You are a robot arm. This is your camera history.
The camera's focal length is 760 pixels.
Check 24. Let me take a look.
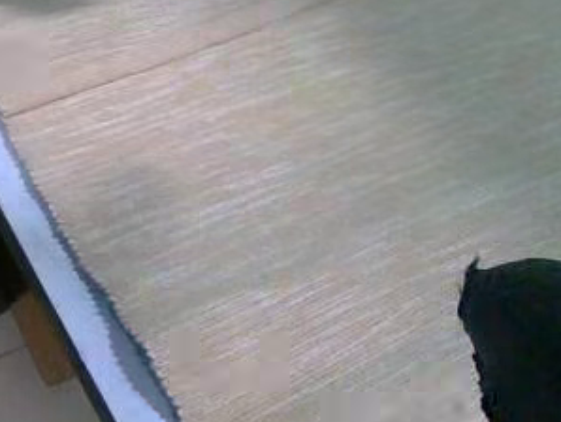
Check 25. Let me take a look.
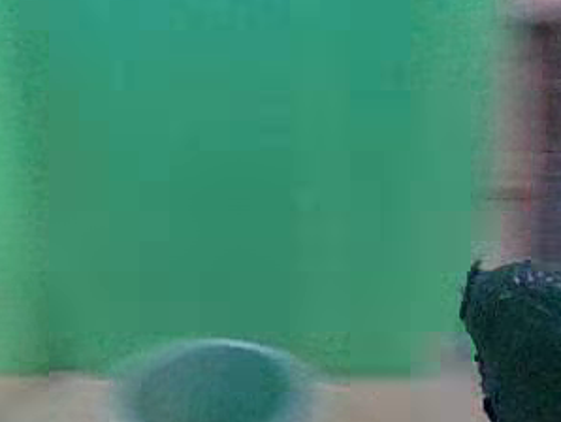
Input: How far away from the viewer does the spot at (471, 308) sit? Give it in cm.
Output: I'd estimate 10.1 cm.
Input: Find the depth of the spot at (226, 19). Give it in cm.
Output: It's 36.4 cm away.
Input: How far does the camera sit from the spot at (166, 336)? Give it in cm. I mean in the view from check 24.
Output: Close to 21.1 cm.
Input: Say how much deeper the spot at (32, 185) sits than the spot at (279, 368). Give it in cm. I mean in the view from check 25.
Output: 8.3 cm behind.
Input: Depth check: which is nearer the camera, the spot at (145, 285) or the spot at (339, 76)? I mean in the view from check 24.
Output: Going with the spot at (145, 285).
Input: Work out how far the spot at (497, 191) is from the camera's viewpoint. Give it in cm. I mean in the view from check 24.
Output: 27.1 cm, roughly.
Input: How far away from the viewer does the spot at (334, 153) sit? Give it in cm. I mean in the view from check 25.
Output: It's roughly 38.3 cm from the lens.
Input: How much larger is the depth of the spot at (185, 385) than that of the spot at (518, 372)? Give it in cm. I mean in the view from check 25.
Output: Estimated 22.2 cm.
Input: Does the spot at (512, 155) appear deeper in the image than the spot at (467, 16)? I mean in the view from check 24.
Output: no
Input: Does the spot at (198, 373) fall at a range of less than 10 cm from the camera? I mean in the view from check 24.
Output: no
